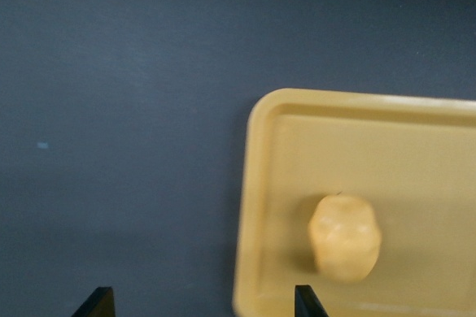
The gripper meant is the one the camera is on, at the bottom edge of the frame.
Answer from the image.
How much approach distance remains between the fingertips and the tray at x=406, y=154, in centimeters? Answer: about 18.0 centimeters
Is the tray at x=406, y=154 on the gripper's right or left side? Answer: right
